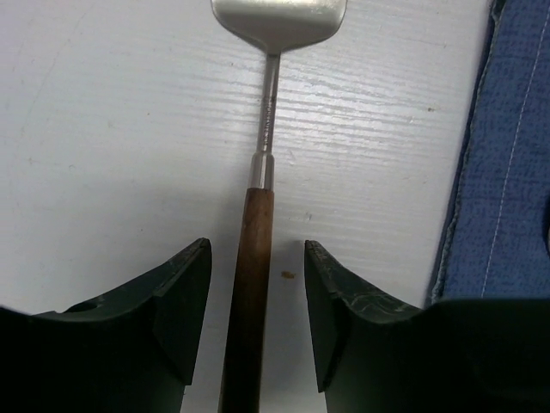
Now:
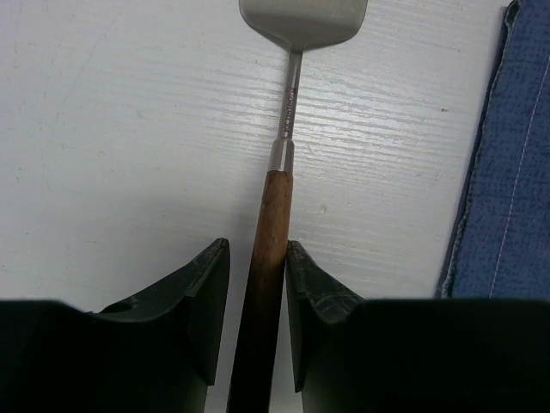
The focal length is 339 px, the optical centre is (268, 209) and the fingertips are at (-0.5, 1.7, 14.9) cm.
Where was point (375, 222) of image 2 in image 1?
[363, 228]
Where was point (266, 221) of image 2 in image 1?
[248, 242]
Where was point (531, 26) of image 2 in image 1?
[519, 19]
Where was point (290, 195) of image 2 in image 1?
[271, 213]
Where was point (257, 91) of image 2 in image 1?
[234, 96]
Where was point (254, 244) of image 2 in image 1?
[238, 258]
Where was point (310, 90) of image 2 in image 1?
[291, 93]
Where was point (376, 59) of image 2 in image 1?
[359, 58]
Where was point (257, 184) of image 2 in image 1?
[238, 193]
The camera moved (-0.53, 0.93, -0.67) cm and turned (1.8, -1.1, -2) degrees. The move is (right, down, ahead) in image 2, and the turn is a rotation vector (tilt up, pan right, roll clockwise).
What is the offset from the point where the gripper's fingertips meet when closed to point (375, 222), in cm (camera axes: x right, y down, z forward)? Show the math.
In image 1: (363, 228)
Lens distortion: small
Corrected for the turn = (363, 228) rotated by (-1.8, 1.1, 2) degrees = (369, 242)
Shift in y = 242 − 222 = 20 px
Pixels from centre = 242 − 209 = 33 px
Depth = (focal length × move down − pixels from centre × move ahead) ÷ shift = (339 × 0.93 − 33 × (-0.67)) ÷ 20 = (315.27 − (-22.11)) ÷ 20 = 337.38 ÷ 20 = 16.9 cm
Right of the camera = (x − centre x) × depth ÷ focal length = (375 − 268) × 16.9 ÷ 339 = 5.3 cm
Down from the camera = (y − centre y) × depth ÷ focal length = (222 − 209) × 16.9 ÷ 339 = 0.6 cm
From the fingertips = (right, down, depth) − fingertips = (5.3, 0.6, 16.9) − (-0.5, 1.7, 14.9) = (5.8, -1.1, 2.0) cm
Would closing now pinch that exact spot? no
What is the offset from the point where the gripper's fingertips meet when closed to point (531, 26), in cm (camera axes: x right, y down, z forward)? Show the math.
In image 1: (519, 19)
Lens distortion: small
Corrected for the turn = (519, 19) rotated by (-1.8, 1.1, 2) degrees = (531, 39)
Shift in y = 39 − 26 = 13 px
Pixels from centre = 39 − 209 = -170 px
Depth = (focal length × move down − pixels from centre × move ahead) ÷ shift = (339 × 0.93 − (-170) × (-0.67)) ÷ 13 = (315.27 − 113.9) ÷ 13 = 201.37 ÷ 13 = 15.5 cm
Right of the camera ≈ 12.2 cm
Down from the camera ≈ -8.5 cm
From the fingertips = (right, down, depth) − fingertips = (12.2, -8.5, 15.5) − (-0.5, 1.7, 14.9) = (12.7, -10.2, 0.6) cm
Would closing now pinch that exact spot? no
